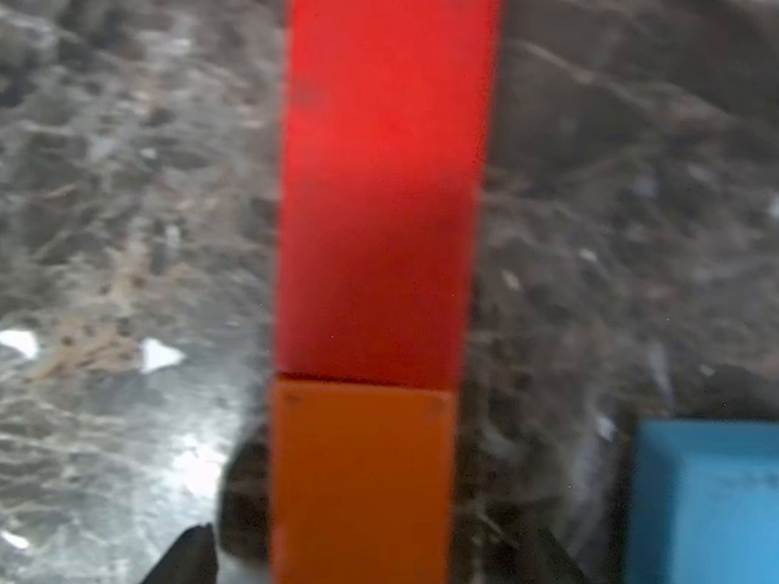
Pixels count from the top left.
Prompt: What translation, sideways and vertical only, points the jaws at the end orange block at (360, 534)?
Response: left by 0.000 m, then up by 0.013 m

